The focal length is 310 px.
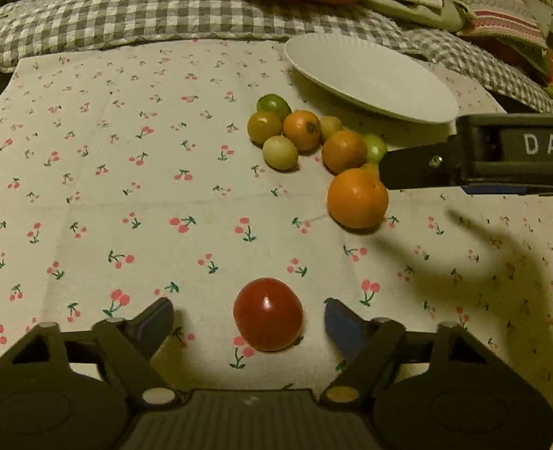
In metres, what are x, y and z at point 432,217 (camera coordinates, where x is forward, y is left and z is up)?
(0.231, -0.127, 0.006)

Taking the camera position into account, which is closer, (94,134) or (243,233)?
(243,233)

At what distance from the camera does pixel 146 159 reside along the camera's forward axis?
0.730 ft

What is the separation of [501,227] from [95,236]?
0.34 meters

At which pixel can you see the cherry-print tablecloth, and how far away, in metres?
[108,200], 0.194 metres

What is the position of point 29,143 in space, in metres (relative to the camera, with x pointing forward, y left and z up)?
(0.214, 0.224, 0.077)

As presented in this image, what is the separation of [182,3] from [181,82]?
0.17 meters

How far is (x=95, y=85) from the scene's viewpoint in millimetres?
281

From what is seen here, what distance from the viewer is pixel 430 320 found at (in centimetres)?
17.5

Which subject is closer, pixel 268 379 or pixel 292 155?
pixel 268 379

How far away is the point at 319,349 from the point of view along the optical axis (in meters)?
0.16

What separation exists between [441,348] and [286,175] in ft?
0.58

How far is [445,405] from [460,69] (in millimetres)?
602

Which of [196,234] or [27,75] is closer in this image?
[196,234]

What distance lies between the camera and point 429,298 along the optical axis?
0.608ft

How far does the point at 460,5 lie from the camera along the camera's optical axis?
1.552ft

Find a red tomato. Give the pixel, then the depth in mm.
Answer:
(268, 314), 131 mm

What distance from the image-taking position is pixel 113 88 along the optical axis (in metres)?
0.28

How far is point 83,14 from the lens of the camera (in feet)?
1.00
